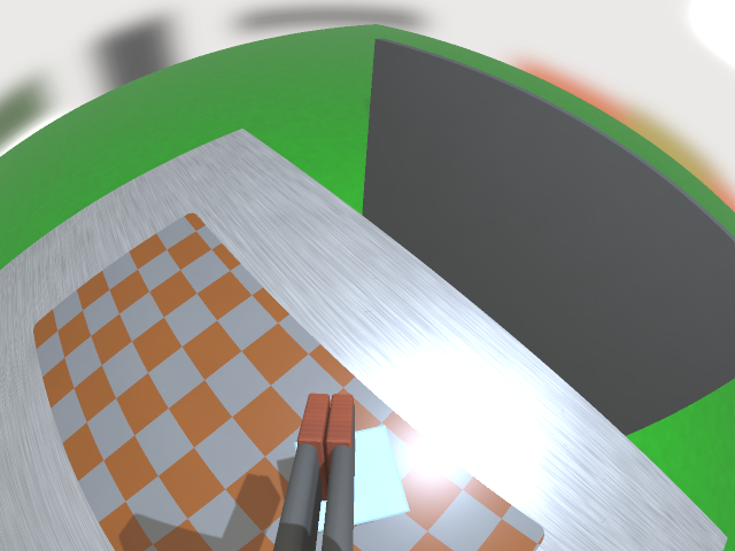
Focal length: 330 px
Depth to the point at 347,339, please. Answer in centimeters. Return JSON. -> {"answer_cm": 27.9}
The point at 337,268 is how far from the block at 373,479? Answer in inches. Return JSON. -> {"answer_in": 8.2}
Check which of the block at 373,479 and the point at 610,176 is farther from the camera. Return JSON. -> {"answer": "point at 610,176"}
